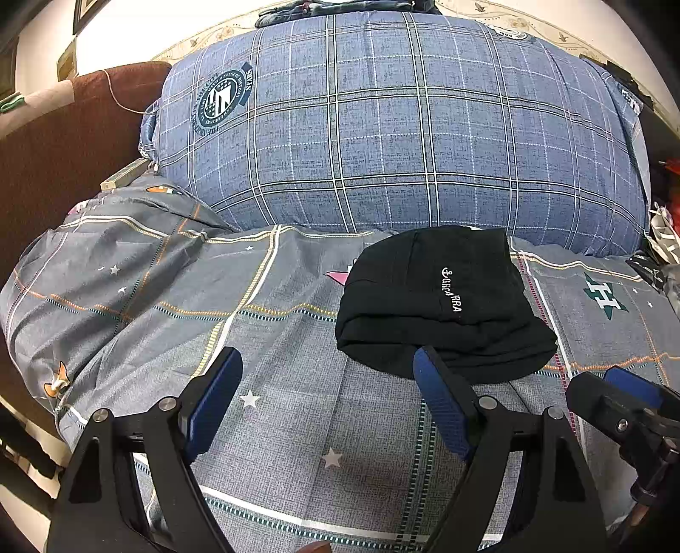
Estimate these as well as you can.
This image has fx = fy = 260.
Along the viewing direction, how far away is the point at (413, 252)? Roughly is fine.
10 inches.
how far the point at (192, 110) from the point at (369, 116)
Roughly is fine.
15 inches.
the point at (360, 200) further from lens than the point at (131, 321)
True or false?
True.
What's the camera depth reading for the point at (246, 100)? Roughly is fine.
16 inches.
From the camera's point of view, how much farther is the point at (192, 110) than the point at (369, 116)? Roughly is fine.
2 inches.
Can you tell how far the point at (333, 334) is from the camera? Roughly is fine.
10 inches.
